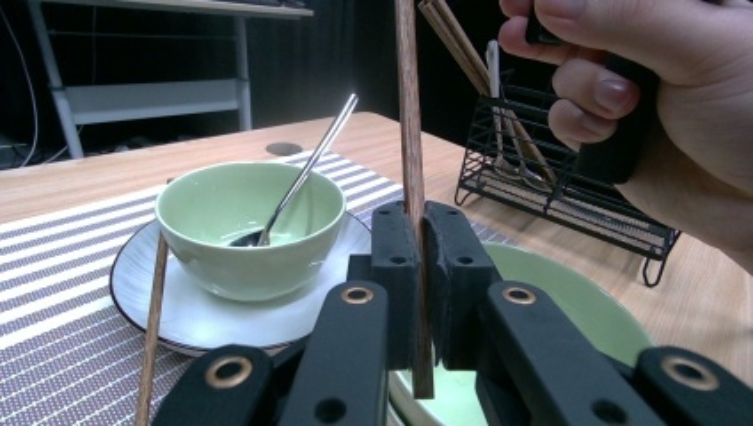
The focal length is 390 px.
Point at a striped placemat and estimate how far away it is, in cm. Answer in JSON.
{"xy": [71, 345], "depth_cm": 22.7}
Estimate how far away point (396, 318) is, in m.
0.078
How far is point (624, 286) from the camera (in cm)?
34.7
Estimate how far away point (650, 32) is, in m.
0.126
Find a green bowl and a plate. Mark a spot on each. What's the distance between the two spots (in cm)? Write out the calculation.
Green bowl: pixel (215, 206), depth ≈ 29.3 cm
Plate: pixel (208, 322), depth ≈ 24.6 cm
Difference across the image ≈ 7.6 cm
Depth difference = 29.3 − 24.6 = 4.7 cm
Total distance = √(difference across the image² + depth difference²) = √(7.6² + 4.7²) = 8.9 cm
